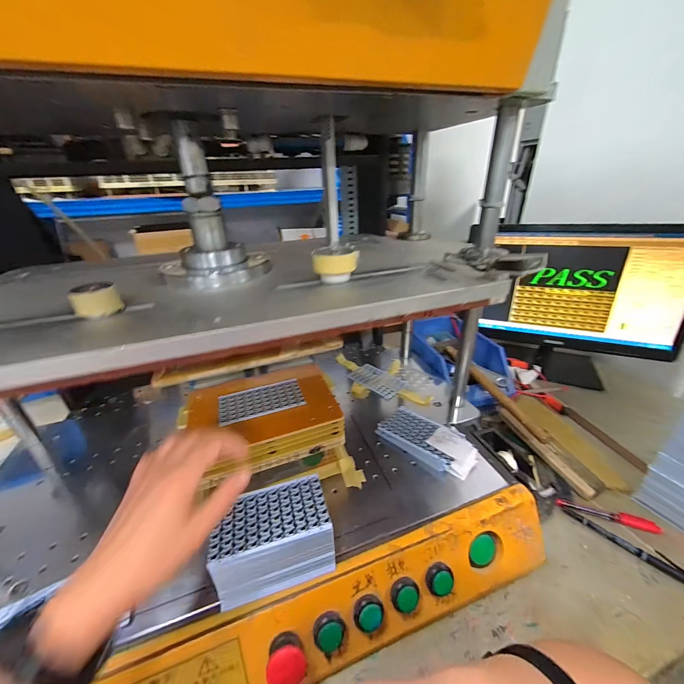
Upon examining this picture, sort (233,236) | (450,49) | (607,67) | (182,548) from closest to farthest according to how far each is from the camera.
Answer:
(182,548) → (450,49) → (607,67) → (233,236)

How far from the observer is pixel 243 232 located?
203.0 centimetres

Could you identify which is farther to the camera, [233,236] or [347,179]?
[233,236]

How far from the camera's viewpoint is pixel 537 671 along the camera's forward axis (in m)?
0.205

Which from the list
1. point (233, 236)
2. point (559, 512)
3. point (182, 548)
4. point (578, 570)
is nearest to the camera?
point (182, 548)

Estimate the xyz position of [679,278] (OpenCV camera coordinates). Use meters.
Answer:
(0.638, -0.119, 0.572)

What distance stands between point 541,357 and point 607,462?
0.348 m

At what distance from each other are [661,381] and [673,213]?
19.09 inches

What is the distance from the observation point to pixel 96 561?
0.204 m

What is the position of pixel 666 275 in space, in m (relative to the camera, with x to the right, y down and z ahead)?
(0.627, -0.128, 0.583)

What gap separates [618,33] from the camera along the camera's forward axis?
0.860 meters

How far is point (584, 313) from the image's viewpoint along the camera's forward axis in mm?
679

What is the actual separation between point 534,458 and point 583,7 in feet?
4.363

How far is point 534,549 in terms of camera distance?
1.243 feet

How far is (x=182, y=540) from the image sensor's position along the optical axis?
224 millimetres

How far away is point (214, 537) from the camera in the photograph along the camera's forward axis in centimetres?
29.2

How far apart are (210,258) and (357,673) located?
1.597 feet

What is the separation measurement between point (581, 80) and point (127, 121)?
1.352m

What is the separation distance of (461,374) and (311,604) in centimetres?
37.8

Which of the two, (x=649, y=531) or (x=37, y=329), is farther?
(x=649, y=531)

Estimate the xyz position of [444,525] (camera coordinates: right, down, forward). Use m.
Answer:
(0.121, 0.217, 0.358)

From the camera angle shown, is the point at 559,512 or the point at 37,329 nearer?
the point at 37,329

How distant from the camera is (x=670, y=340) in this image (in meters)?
0.616
